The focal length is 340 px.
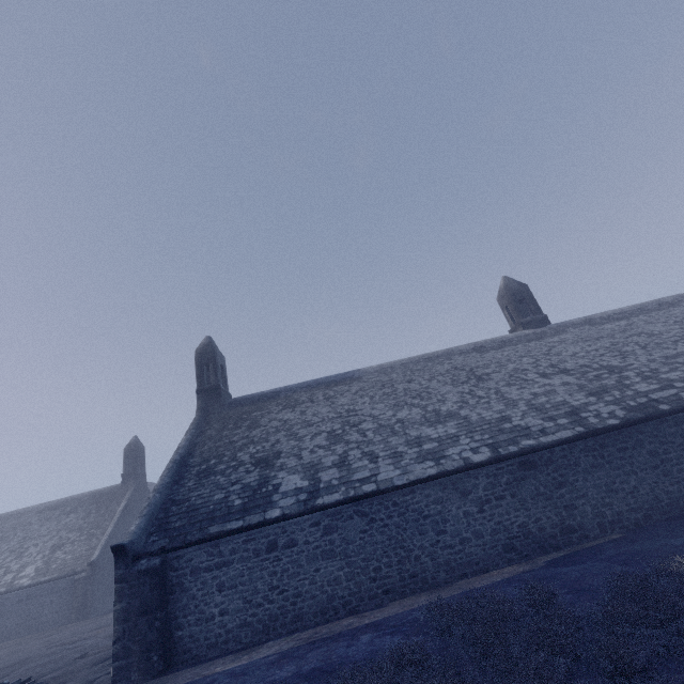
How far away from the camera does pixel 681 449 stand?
36.8 feet

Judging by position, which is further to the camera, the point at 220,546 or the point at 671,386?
the point at 671,386

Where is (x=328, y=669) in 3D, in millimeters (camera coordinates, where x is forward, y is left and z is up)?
(6668, 260, -6387)

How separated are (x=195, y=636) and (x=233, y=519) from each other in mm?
2875

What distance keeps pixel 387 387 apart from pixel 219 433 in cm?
808

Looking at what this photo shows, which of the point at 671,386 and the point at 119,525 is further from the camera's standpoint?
the point at 119,525

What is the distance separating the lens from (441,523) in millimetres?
10367

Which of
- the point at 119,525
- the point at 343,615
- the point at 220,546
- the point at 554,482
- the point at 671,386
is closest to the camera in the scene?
the point at 343,615

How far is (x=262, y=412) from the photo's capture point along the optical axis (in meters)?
16.5

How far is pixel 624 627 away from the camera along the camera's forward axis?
15.3 feet

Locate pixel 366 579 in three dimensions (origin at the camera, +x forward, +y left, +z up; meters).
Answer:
(9.78, -0.69, -6.80)

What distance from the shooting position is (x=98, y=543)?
83.3ft

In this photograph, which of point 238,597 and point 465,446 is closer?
point 238,597

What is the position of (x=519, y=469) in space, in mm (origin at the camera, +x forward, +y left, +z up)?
(10992, -5719, -4105)

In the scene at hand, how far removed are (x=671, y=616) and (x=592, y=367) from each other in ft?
40.9

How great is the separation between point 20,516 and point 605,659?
139ft

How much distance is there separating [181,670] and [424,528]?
7.33m

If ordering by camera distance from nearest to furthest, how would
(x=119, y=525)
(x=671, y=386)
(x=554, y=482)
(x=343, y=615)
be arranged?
1. (x=343, y=615)
2. (x=554, y=482)
3. (x=671, y=386)
4. (x=119, y=525)

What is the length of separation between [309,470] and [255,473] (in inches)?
79.2

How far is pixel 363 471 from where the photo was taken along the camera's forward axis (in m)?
11.5

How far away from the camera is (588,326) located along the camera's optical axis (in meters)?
19.9

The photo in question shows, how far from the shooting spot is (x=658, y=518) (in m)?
10.4

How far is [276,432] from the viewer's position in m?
14.7
